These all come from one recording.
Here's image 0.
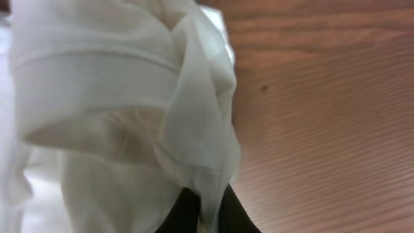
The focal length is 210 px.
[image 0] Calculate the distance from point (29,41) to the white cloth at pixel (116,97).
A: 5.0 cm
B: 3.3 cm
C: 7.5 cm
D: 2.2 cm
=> C
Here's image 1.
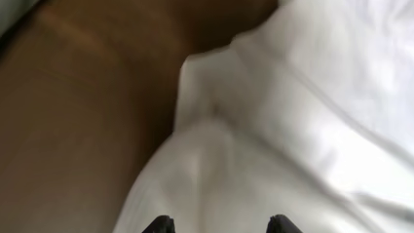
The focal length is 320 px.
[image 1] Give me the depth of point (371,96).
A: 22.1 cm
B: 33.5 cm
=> A
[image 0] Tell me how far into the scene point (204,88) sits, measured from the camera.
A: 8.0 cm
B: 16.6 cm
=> B
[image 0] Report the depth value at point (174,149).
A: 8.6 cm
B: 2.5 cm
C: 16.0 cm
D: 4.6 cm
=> C
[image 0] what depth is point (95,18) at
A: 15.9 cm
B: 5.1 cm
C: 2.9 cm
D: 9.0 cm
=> A
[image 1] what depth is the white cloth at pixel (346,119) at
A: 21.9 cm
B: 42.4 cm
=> A
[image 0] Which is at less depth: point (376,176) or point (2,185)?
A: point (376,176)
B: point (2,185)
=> B
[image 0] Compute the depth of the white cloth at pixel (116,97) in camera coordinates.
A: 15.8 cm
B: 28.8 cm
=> A
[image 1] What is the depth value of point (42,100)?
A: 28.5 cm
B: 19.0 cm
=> B
